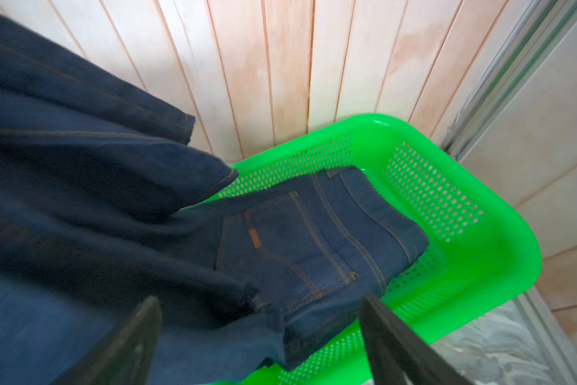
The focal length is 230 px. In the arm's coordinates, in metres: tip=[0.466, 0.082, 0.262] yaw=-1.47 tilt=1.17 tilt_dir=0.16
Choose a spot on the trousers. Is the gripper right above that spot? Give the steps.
Trousers: pixel (317, 240)
Where the gripper would land: (282, 353)
Error right in the picture ≈ 0.061 m
Error up in the picture ≈ 0.122 m
Picture right, in the arm's axes = (cos(yaw), sin(yaw)) = (cos(-1.47), sin(-1.47)) = (0.101, -0.995)
Picture up, in the arm's axes = (-sin(yaw), cos(yaw)) = (0.995, 0.101)
Move = error right · picture right + error up · picture up = 0.061 · (0.101, -0.995) + 0.122 · (0.995, 0.101) = (0.128, -0.048) m
Target = tip + move = (0.466, 0.082) + (0.128, -0.048) = (0.594, 0.034) m
Distance to move = √(0.128² + (-0.048)²) = 0.137 m
Lined up (within 0.02 m)? 0.137 ≥ 0.02, so no
